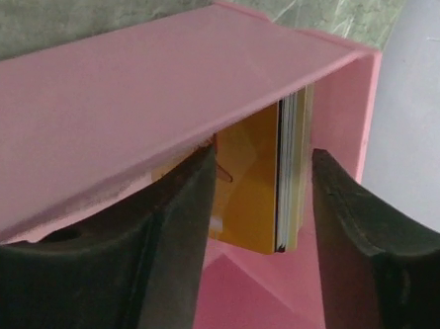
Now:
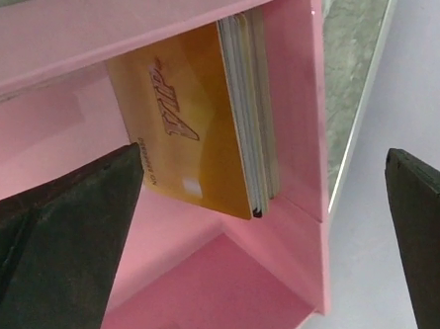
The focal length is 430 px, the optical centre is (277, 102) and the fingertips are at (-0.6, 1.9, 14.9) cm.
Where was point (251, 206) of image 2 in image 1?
[277, 243]
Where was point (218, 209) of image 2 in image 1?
[234, 243]
